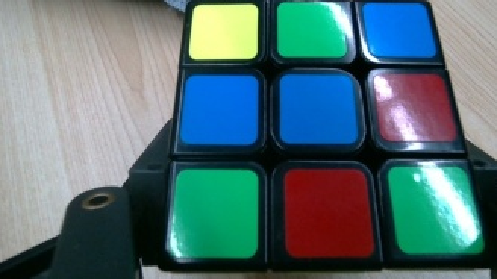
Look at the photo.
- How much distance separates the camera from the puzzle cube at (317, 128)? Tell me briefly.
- The z-distance from the camera to the puzzle cube at (317, 128) is 7.0 centimetres.
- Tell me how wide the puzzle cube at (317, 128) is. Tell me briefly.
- The puzzle cube at (317, 128) is roughly 6.3 centimetres across.
